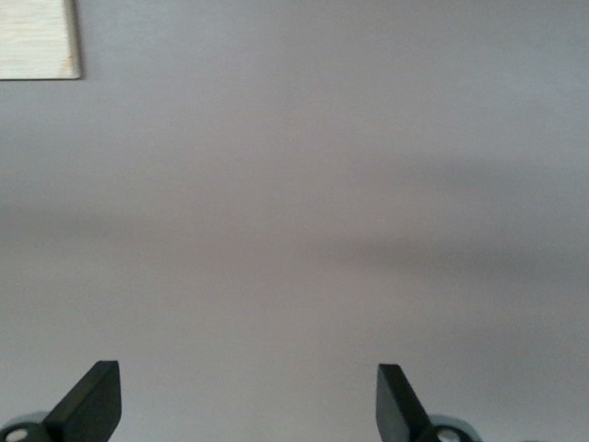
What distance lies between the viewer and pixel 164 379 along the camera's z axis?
1.916 ft

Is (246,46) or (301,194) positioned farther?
(301,194)

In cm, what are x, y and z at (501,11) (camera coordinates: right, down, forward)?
(21.0, -21.2, 44.1)

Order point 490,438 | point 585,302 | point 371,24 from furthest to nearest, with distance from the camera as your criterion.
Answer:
point 490,438 > point 585,302 > point 371,24

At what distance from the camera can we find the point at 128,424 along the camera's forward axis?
23.94 inches

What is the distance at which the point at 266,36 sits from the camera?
17.86 inches

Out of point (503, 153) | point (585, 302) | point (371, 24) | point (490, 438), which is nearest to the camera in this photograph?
point (371, 24)

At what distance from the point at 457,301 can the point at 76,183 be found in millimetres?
480

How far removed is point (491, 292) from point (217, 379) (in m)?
0.366

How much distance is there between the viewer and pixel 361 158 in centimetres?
48.9

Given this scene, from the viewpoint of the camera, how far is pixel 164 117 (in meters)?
0.482

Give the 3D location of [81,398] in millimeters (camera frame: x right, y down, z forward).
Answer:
(-61, 51, 123)

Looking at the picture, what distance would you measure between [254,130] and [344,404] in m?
0.377

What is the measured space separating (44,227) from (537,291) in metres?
0.604

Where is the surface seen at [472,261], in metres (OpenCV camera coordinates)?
(0.210, 0.047, 0.521)

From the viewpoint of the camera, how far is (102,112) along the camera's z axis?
0.483 metres

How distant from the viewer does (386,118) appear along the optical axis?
0.476 meters

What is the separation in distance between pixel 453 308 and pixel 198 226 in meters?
0.326

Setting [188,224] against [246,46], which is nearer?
[246,46]

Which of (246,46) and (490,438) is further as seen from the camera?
(490,438)

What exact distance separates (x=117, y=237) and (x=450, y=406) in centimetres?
48.1

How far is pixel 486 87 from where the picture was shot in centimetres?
46.3

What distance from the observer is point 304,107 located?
47.5 centimetres
